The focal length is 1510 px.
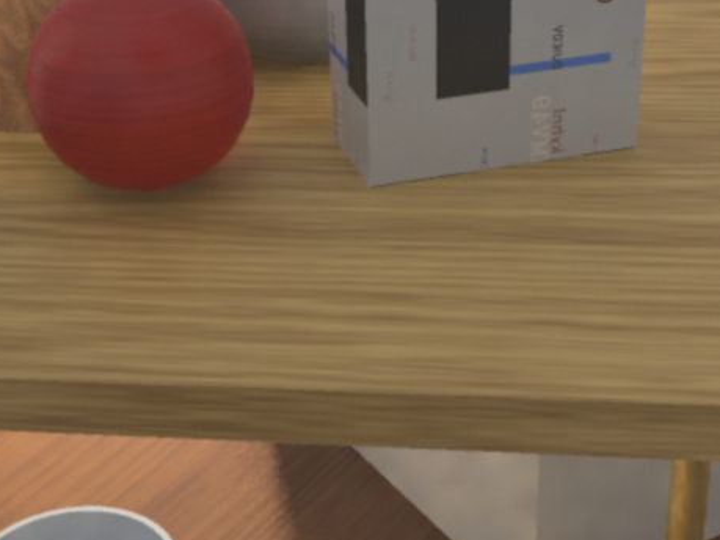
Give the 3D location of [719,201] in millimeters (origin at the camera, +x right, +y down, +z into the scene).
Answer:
(98, -19, 418)

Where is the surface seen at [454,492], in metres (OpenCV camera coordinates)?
(0.049, 0.116, 0.792)

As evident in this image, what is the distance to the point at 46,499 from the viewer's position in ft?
2.794

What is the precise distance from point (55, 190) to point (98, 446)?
48.4 cm

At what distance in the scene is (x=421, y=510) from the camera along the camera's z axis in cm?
83.2

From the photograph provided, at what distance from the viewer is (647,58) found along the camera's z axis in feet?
1.698

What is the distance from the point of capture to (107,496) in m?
0.853

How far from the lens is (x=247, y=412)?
0.343 meters

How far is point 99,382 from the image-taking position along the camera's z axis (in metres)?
0.344

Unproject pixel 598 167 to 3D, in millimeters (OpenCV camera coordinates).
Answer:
(69, -30, 440)

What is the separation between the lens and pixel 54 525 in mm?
647

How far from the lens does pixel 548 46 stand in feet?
1.402

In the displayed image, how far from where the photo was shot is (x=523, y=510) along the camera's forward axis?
0.734 m
